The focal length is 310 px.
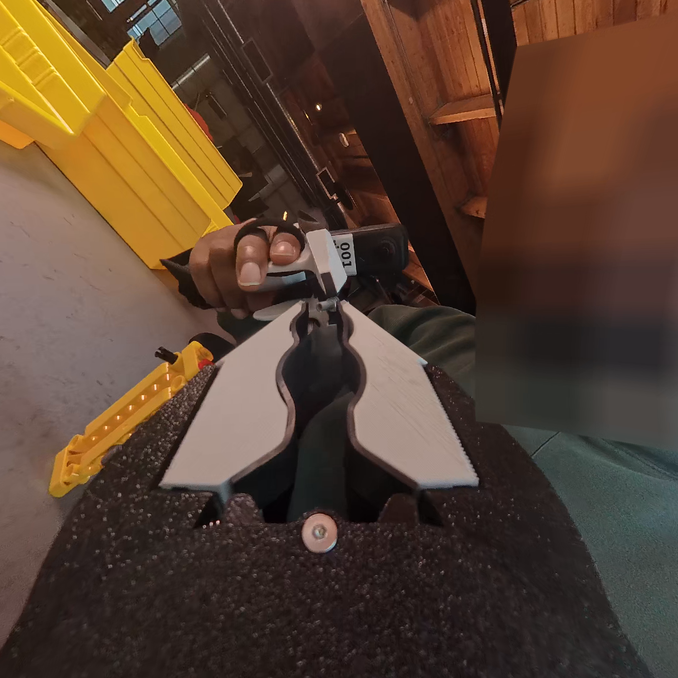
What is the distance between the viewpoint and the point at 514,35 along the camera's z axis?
2.304 meters

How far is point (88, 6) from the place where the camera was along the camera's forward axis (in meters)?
3.146

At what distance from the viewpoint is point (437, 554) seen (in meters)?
0.050

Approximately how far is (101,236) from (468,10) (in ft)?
13.074

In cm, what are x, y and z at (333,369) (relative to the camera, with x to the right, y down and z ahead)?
(-0.9, 4.2, 43.4)

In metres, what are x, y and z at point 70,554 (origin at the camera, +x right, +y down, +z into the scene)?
(-0.046, 0.036, 0.051)

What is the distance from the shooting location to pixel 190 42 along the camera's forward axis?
403.7 cm

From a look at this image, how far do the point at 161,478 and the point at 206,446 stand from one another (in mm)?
10

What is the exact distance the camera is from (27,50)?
290 mm

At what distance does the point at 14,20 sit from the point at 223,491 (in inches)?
19.81

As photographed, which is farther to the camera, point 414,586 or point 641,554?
point 641,554

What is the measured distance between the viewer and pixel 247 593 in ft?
0.148

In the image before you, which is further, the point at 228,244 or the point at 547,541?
the point at 228,244

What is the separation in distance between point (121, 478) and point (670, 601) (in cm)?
28.4

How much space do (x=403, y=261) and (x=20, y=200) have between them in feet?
1.088

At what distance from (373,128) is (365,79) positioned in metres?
0.493

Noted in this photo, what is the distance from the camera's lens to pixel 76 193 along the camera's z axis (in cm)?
34.0

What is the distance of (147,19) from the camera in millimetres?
3709

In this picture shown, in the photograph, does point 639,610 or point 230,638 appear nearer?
point 230,638

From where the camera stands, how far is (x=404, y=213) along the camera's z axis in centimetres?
445.5

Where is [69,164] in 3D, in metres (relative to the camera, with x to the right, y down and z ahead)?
(-0.308, -0.200, 0.340)
